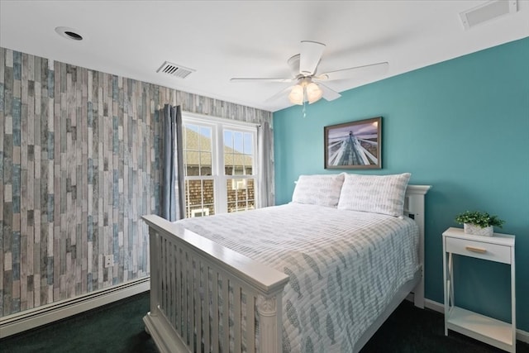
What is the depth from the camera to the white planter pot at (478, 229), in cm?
189.2
